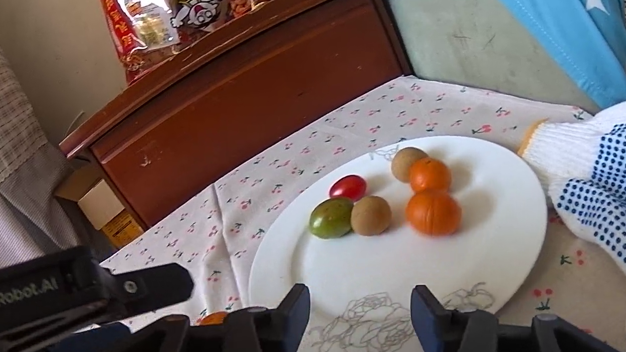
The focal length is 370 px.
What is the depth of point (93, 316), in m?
0.099
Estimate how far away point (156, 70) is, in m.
0.373
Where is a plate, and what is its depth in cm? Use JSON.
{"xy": [360, 280], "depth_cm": 22.2}
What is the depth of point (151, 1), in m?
0.465
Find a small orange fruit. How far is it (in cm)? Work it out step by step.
Pixel: (432, 211)
Edges: (405, 212), (461, 212)
Size in the image = 461 - 405 = 56 px
Actual size ≈ 3.3 cm
Depth = focal length × actual size / size in the image = 370 × 3.3 / 56 = 21.8 cm
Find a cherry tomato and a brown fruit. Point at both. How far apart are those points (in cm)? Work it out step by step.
Cherry tomato: at (352, 186), depth ≈ 28.0 cm
Brown fruit: at (371, 215), depth ≈ 23.7 cm
Difference in the image plane ≈ 2.4 cm
Depth difference = 28.0 - 23.7 = 4.3 cm
Distance = √(difference in the image plane² + depth difference²) = √(2.4² + 4.3²) = 4.9 cm
